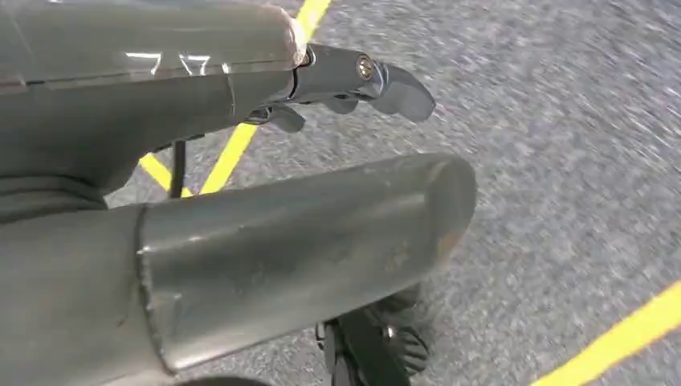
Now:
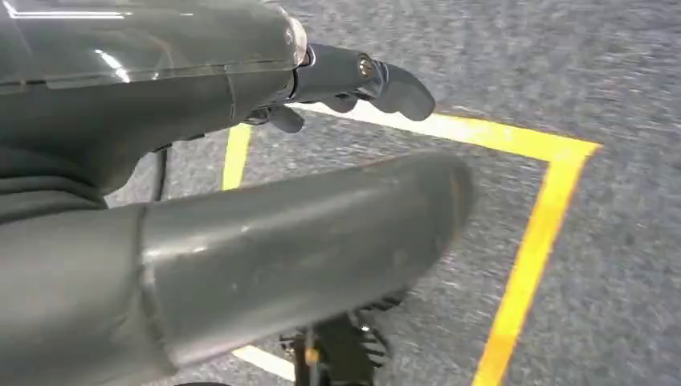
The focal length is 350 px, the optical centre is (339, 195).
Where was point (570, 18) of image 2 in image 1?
[638, 14]
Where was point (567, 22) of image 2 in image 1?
[634, 19]
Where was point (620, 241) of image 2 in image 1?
out of view
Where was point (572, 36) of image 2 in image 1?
[641, 35]
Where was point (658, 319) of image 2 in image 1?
out of view
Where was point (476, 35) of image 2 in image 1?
[527, 37]
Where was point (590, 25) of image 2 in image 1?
[663, 21]
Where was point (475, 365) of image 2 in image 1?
out of view
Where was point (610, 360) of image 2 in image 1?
out of view
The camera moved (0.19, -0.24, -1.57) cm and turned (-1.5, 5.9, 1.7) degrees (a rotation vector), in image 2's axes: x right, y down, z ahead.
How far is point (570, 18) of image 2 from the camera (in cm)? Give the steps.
In image 1: (638, 14)
Lens distortion: small
Without the rotation = (638, 14) rotated by (1.5, -5.9, -1.7) degrees = (579, 9)
Disparity in x = 579 − 570 = 9 px, too small to triangulate
Estimated depth ≈ 51.1 cm
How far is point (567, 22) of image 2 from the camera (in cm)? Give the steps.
In image 1: (634, 19)
Lens distortion: small
Without the rotation = (634, 19) rotated by (1.5, -5.9, -1.7) degrees = (575, 14)
Disparity in x = 575 − 567 = 8 px, too small to triangulate
Estimated depth ≈ 51.3 cm
